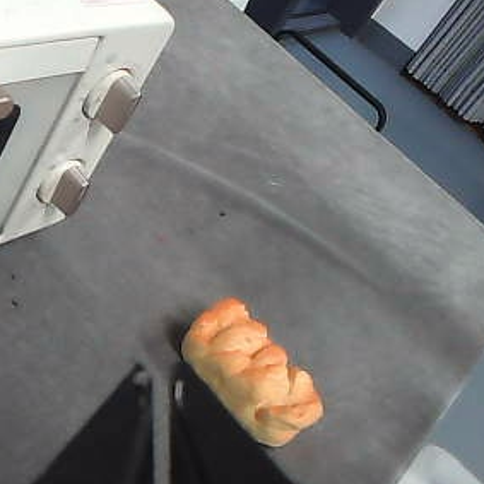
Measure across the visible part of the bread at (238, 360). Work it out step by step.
Physical span ≈ 10.2 cm
Endpoints: (198, 317), (302, 428)
Apparent span = sqrt((302 - 198)^2 + (428 - 317)^2) = 152 px
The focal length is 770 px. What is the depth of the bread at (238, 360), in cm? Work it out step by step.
Distance from the camera = focal length * physical span / apparent span = 770 * 10.2 / 152 = 51.7 cm
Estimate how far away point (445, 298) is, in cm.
79.2
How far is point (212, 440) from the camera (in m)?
0.09
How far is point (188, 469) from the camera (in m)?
0.09
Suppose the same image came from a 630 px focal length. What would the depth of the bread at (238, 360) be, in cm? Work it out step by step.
Distance from the camera = focal length * physical span / apparent span = 630 * 10.2 / 152 = 42.3 cm
